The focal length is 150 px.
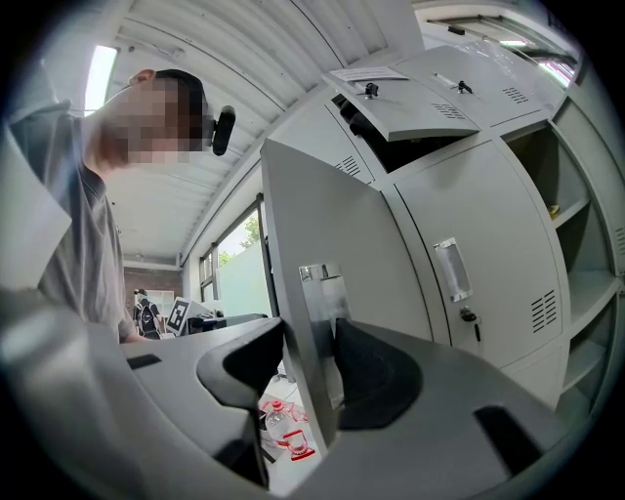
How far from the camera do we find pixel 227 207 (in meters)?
1.921

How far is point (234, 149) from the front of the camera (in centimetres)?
145.1

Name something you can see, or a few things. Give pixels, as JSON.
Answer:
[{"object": "handle", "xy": [453, 270]}]

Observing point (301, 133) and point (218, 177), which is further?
point (218, 177)

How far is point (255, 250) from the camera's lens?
1821 millimetres

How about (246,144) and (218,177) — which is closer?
(246,144)

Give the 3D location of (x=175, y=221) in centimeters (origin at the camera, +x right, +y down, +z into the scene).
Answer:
(-253.8, -45.8, 213.8)

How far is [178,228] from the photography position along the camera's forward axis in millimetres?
2336

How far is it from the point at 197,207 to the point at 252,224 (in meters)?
1.128

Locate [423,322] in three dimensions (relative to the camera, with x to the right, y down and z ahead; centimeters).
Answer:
(18.6, 12.8, 19.5)

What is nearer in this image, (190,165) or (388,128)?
(388,128)

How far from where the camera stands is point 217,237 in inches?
101.69

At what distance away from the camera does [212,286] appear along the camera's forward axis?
8.452 feet

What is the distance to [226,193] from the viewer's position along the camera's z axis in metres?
1.791

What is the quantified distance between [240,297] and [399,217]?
7.192ft

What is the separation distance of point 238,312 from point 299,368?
90.70 inches

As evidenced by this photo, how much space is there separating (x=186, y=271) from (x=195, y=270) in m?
0.447

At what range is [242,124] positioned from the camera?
1.207 meters
